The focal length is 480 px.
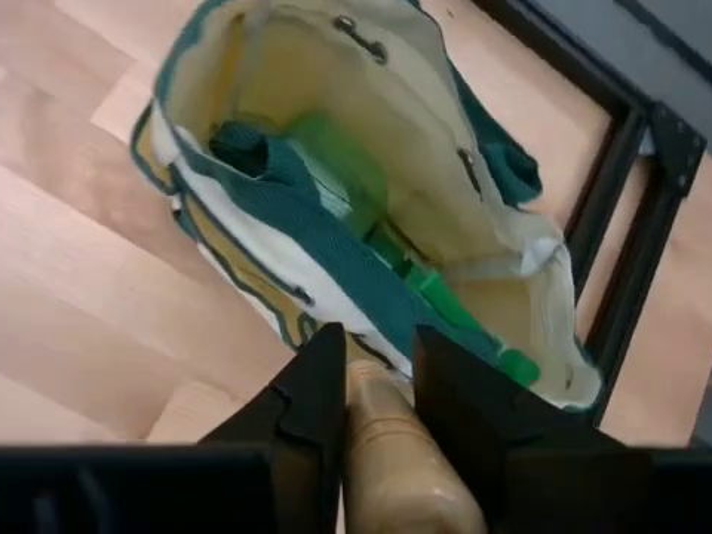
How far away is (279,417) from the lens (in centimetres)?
6.5

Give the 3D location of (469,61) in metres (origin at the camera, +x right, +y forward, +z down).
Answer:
(0.086, 0.365, -0.155)

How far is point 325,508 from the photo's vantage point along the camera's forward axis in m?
0.071

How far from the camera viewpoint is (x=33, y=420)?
244 millimetres

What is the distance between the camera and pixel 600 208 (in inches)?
14.80

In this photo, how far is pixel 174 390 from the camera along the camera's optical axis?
269 mm

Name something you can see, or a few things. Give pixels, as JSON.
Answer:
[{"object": "green plastic spray bottle", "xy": [422, 282]}, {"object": "wooden tool handle", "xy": [387, 447]}]

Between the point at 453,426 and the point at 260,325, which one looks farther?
the point at 260,325

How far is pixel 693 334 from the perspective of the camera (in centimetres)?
41.1

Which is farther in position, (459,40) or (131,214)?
(459,40)

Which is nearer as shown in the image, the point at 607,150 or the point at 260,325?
the point at 260,325

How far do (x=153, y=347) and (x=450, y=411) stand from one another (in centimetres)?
23.1

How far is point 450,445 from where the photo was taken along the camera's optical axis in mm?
79

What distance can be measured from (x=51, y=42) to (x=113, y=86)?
4.1 centimetres

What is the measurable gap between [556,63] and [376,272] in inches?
12.96

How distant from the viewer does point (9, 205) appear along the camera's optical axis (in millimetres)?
251

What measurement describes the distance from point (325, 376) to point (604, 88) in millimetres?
409

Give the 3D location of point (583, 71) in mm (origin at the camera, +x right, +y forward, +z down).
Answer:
(182, 389, -156)
